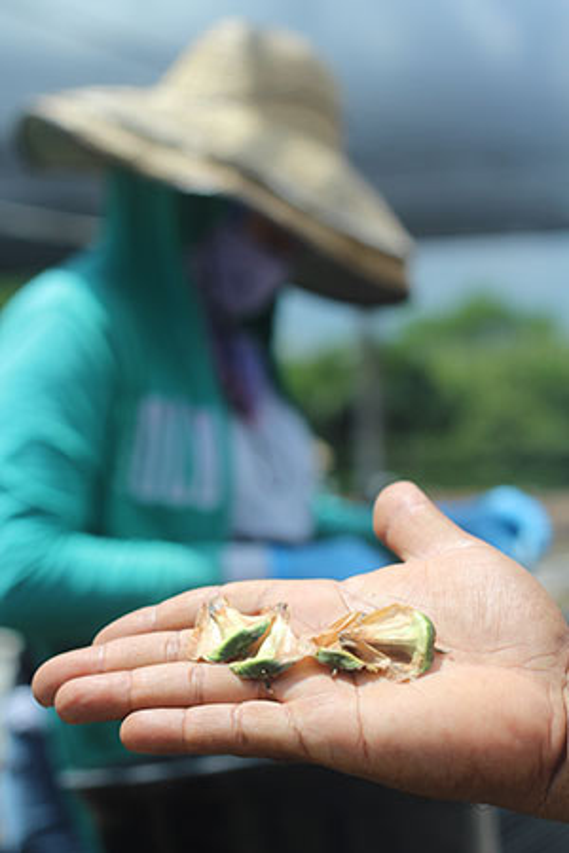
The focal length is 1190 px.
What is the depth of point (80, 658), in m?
0.718
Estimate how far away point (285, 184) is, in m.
1.134
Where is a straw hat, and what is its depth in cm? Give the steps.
Pixel: (243, 148)
Opposite edges: (50, 95), (410, 243)
Apparent size = sqrt((410 - 50)**2 + (243 - 95)**2) = 389 px
Physical size ~ 39.0 cm
Distance = focal length * physical size / apparent size = 1190 * 39.0 / 389 = 119.3 cm
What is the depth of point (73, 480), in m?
0.928
